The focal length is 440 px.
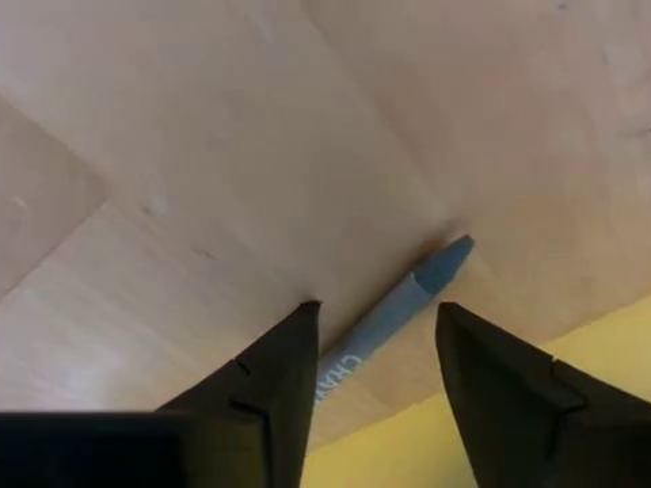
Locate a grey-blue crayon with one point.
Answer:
(406, 296)

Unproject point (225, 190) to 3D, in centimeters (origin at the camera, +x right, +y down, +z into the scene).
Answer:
(-1.8, -1.0, 8.1)

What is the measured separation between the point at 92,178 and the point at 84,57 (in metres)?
0.020

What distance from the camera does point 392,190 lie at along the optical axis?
0.086m

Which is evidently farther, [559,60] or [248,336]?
[248,336]

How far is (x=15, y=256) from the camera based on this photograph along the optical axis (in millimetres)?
83

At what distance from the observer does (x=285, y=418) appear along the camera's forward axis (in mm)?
68

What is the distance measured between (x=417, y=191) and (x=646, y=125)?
48 mm

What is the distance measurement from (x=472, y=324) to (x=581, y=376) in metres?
0.025

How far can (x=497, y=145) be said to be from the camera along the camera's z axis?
0.275ft

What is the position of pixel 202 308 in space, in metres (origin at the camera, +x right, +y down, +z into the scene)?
(-0.027, 0.014, 0.096)

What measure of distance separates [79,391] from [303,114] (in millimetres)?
85

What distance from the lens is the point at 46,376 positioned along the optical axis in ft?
0.331

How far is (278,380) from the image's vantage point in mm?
66

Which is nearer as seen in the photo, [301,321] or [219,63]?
[219,63]

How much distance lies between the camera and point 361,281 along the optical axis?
9.8 centimetres

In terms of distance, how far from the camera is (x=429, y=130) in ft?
0.263
